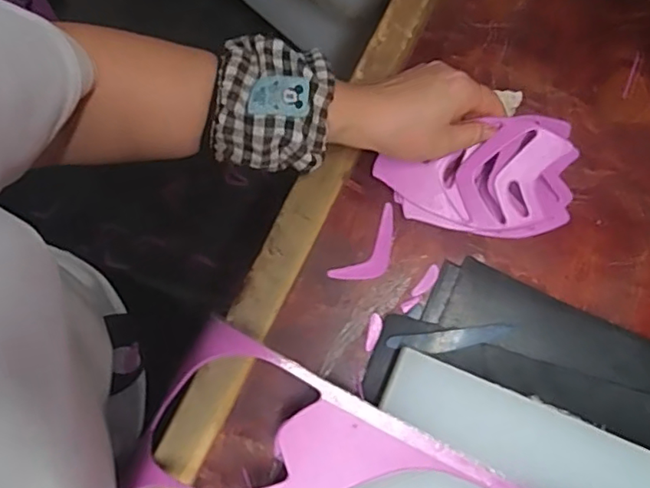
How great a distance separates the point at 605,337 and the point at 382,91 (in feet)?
0.836

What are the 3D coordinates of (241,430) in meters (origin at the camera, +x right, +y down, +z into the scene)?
(-0.060, 0.136, 0.435)

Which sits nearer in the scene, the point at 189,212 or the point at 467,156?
the point at 467,156

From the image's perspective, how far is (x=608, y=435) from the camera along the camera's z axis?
0.392m

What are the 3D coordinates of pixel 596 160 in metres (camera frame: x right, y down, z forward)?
(0.222, -0.068, 0.452)

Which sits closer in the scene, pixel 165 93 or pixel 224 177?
pixel 165 93

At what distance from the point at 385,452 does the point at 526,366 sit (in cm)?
12.5

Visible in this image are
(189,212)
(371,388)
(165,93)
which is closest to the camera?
(165,93)

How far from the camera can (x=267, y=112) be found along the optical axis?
359 millimetres

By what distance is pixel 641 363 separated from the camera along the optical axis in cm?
42.7

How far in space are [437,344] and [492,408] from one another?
6.2 cm

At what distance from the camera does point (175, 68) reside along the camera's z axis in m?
0.369

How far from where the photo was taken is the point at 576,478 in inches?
15.21

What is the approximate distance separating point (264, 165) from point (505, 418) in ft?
0.786

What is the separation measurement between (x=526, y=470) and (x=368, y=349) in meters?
0.139

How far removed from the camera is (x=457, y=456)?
0.393 meters

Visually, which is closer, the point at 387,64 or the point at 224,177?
the point at 387,64

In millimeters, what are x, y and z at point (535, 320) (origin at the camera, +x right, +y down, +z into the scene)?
(163, 59, 435)

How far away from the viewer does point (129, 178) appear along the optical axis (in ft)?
4.512

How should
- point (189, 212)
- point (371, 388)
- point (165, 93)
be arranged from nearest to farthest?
point (165, 93)
point (371, 388)
point (189, 212)

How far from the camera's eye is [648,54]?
1.518 ft

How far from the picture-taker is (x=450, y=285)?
44.2 cm

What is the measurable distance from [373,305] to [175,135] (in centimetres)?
18.9
